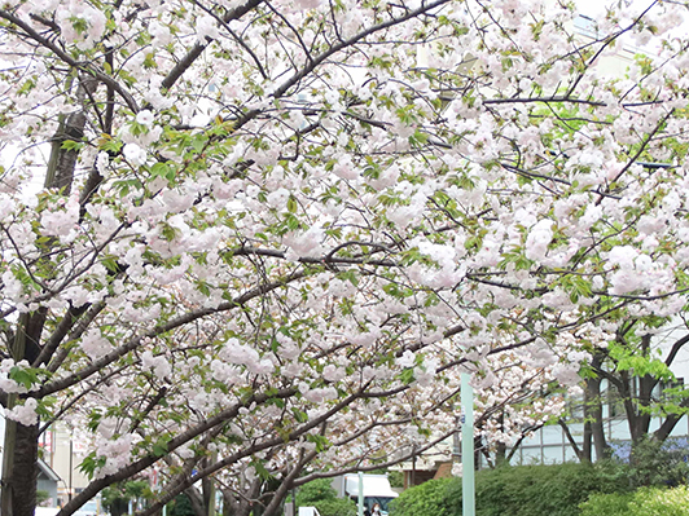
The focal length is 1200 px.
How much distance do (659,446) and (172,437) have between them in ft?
72.3

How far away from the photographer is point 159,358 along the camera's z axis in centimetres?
680

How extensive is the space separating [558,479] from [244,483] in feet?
50.6

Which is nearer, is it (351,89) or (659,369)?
(351,89)

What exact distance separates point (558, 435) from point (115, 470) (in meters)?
40.6

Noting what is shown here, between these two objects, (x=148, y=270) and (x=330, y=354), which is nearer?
(x=148, y=270)

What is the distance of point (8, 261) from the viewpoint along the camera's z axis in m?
5.95

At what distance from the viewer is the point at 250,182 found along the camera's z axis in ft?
20.9

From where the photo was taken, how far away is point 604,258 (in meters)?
6.95

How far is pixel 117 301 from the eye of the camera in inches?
234

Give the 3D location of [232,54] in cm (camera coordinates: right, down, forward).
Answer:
(-65, -117, 696)

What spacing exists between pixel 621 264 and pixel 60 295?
2.79 meters

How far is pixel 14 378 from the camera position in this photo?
5267mm

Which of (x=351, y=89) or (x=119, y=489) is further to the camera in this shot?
(x=119, y=489)

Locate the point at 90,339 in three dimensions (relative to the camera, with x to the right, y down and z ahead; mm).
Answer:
(-1380, 442, 6439)

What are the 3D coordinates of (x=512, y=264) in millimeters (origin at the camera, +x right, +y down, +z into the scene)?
(789, 32, 5787)

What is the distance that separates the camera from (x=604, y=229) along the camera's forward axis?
7.23 metres

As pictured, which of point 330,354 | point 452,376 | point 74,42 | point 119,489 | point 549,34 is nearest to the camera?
point 74,42

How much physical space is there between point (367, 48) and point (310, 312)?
2364 mm

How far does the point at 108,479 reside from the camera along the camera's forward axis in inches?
269

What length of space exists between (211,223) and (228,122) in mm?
509

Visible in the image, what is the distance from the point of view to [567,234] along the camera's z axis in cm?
648

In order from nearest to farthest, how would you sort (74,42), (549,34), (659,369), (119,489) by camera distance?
(74,42)
(549,34)
(659,369)
(119,489)
